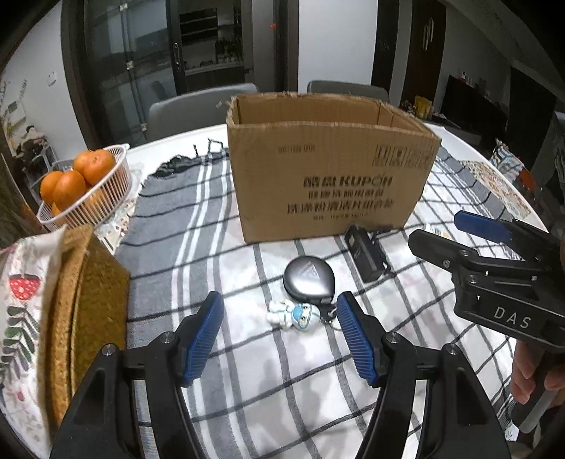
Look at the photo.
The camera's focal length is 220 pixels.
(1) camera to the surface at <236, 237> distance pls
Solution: approx. 27.9 cm
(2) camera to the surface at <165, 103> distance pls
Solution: approx. 49.1 cm
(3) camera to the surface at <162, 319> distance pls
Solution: approx. 20.5 cm
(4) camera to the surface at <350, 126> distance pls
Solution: approx. 16.2 cm
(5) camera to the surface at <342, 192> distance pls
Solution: approx. 21.9 cm
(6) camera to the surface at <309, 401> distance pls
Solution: approx. 15.6 cm
